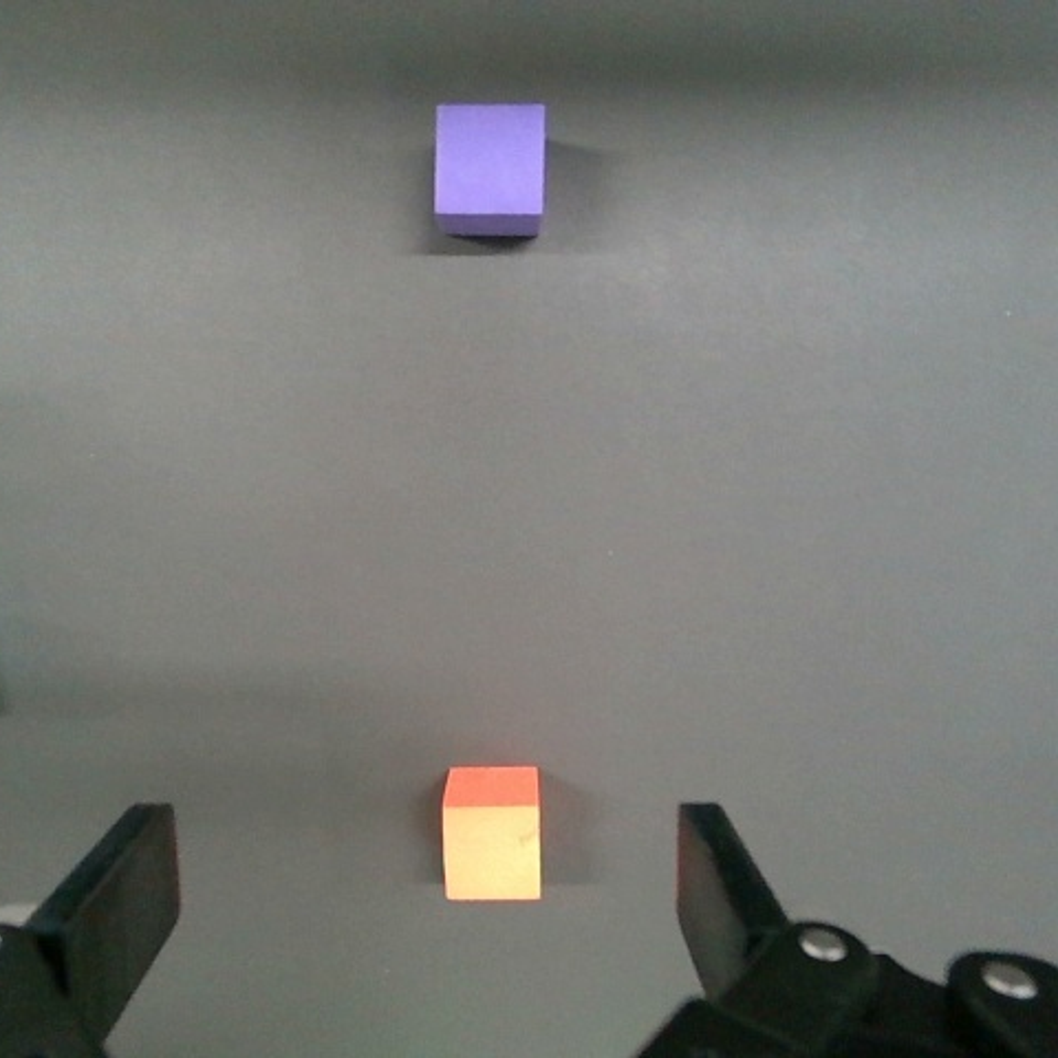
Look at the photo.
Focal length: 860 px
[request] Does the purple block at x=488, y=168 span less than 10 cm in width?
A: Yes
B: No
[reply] A: Yes
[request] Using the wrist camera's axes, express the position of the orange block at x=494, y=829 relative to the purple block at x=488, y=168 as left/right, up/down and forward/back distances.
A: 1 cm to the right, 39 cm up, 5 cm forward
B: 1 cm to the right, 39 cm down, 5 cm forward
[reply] B: 1 cm to the right, 39 cm down, 5 cm forward
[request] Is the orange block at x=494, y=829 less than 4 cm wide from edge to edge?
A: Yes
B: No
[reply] B: No
